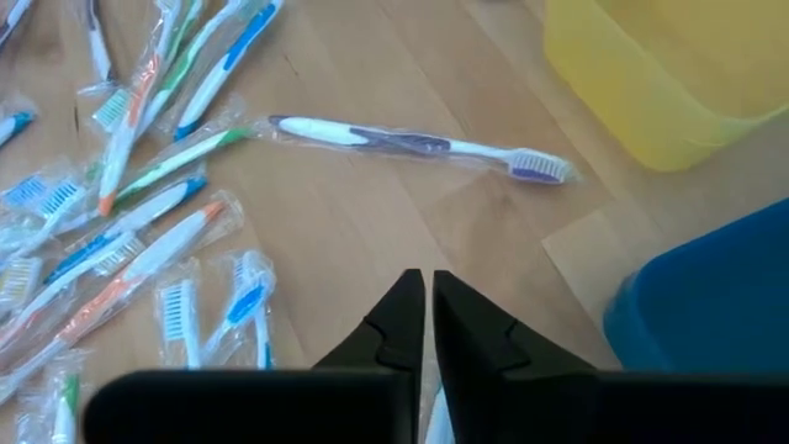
If I push the toothbrush at (x=533, y=165) from its right side, will it move away from the centre or toward the centre of the photo? Toward the centre
After a left-right mirror of this image, would the toothbrush at (x=533, y=165) sit in the left or right half? Left
